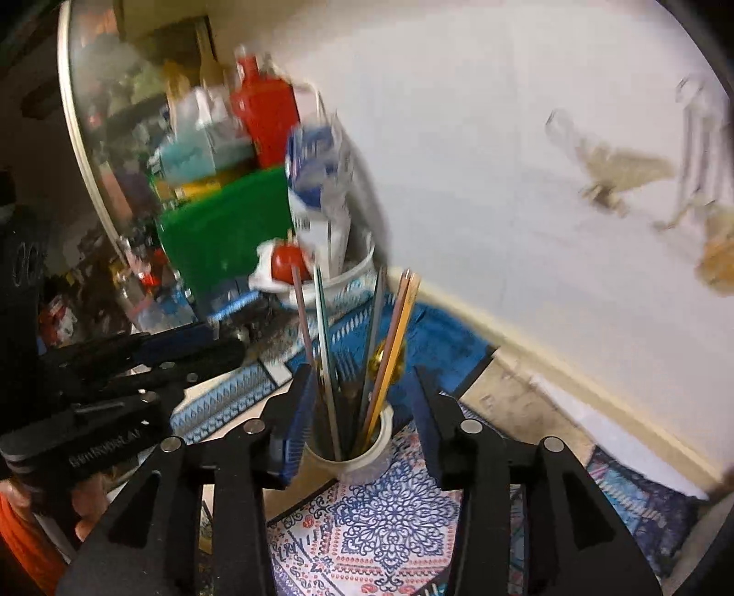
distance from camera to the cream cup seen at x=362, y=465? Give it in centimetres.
22.0 centimetres
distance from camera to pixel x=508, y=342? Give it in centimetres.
35.1 centimetres
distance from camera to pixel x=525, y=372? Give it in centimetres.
31.8 centimetres
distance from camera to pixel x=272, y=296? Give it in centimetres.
47.8 centimetres
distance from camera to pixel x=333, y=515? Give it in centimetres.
25.5 centimetres
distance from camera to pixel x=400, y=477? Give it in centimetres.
28.1 centimetres
